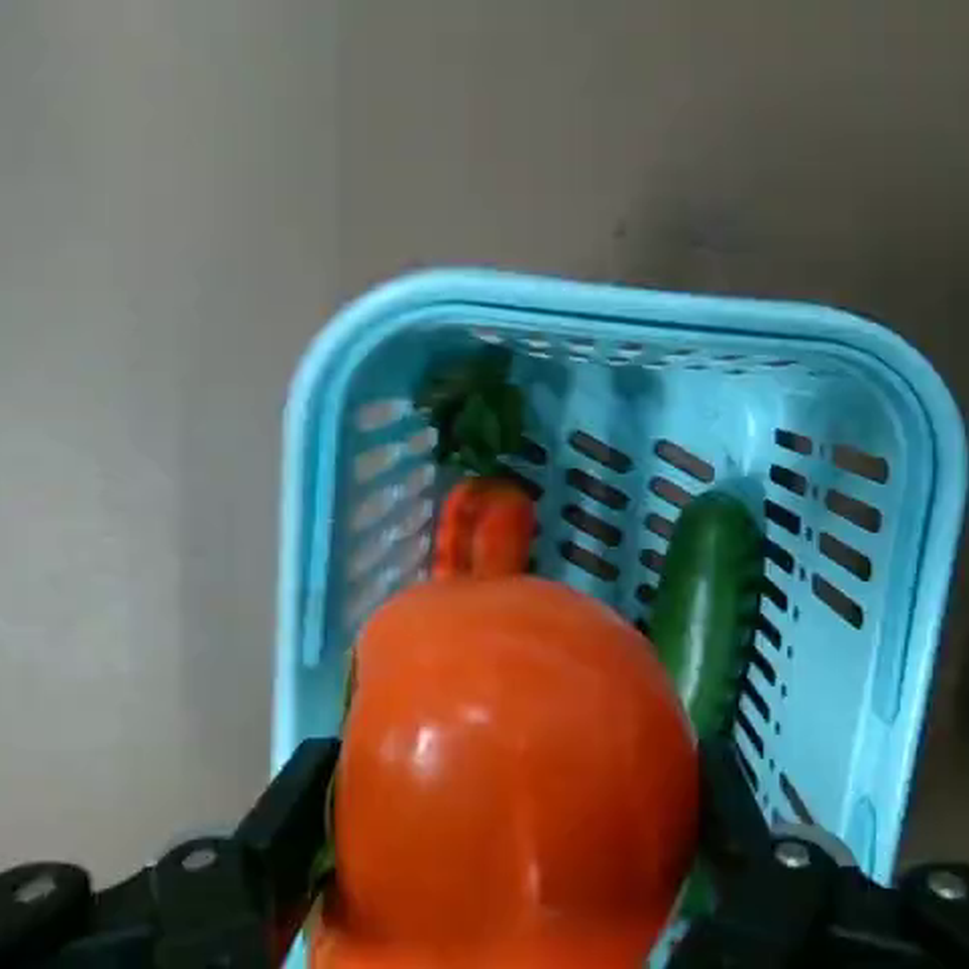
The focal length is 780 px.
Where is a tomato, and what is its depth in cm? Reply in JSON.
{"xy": [513, 822], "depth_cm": 11.5}
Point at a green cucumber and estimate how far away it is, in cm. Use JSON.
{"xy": [711, 574], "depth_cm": 34.9}
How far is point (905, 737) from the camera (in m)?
0.24
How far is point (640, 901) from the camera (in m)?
0.12
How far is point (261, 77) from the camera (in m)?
0.35
